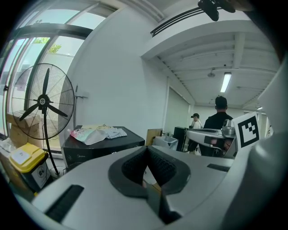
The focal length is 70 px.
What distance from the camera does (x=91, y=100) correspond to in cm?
82.8

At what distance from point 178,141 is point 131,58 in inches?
90.65

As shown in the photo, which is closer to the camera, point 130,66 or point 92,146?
point 92,146

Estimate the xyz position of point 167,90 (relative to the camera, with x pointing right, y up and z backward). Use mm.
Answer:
(732, 771, -2068)

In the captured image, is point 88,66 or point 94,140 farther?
point 88,66

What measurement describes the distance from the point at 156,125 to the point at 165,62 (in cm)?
186.8

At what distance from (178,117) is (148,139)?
244.7 cm

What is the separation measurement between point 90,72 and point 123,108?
0.796m

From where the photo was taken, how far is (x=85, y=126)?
0.525 m

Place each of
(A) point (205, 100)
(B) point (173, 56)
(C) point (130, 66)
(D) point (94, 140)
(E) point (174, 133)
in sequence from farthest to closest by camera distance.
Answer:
1. (A) point (205, 100)
2. (E) point (174, 133)
3. (B) point (173, 56)
4. (C) point (130, 66)
5. (D) point (94, 140)

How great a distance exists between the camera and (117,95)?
3.559ft

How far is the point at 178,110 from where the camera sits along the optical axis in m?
3.250

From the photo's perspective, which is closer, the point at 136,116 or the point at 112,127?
the point at 112,127

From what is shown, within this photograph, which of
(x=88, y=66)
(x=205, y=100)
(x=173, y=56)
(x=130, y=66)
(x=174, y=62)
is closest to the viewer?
(x=88, y=66)

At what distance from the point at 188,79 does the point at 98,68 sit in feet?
9.585

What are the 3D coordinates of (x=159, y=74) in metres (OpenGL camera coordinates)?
(0.415, 1.115, -1.757)

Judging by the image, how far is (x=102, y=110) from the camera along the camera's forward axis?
956mm

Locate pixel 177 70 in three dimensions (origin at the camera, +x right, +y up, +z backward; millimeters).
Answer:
(1074, 1442, -1892)

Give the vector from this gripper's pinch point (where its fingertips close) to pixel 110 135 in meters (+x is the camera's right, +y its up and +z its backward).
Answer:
(-0.278, -0.122, -0.384)

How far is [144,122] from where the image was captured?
1.561 meters

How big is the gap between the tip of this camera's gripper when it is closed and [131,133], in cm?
64.0

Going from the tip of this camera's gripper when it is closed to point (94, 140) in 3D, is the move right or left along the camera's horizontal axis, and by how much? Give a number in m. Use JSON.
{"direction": "left", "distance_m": 0.329}

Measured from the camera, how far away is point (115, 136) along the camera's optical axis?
1.717 feet

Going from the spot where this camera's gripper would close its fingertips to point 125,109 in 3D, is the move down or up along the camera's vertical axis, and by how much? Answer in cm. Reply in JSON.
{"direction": "up", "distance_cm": 13.7}

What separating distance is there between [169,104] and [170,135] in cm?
146.6

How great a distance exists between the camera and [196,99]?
4.204 meters

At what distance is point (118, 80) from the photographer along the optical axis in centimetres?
105.7
